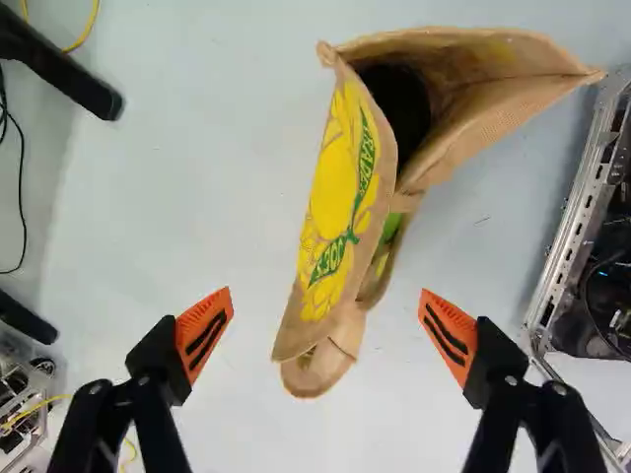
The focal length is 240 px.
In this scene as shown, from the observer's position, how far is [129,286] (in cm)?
69.2

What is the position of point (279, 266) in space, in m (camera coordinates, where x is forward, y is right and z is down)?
(0.608, -0.115, 0.053)

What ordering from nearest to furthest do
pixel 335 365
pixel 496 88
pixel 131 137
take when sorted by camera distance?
pixel 496 88
pixel 335 365
pixel 131 137

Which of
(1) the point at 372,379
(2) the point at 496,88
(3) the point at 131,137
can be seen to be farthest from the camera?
(1) the point at 372,379

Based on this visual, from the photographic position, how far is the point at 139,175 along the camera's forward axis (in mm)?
570

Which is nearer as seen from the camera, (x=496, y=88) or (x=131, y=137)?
(x=496, y=88)

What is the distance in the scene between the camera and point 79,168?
58.0 centimetres

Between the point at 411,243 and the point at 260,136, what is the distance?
0.412m

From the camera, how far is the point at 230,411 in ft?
2.710

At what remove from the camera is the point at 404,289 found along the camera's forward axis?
58.7 centimetres

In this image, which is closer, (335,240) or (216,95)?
(335,240)

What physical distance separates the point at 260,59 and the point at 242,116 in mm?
111

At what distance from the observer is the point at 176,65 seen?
476mm

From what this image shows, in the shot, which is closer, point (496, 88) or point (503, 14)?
point (496, 88)

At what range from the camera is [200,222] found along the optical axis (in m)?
0.593

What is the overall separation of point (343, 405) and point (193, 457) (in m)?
0.734

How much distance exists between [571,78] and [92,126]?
83.9 cm

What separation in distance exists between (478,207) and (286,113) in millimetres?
450

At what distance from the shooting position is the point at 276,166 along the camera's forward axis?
0.523 m

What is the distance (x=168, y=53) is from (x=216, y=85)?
11.6 centimetres

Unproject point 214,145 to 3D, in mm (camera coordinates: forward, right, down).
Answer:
(524, -244, -225)

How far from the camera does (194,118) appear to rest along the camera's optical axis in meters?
0.509

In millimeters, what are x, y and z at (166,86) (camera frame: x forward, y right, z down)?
(492, -335, -340)
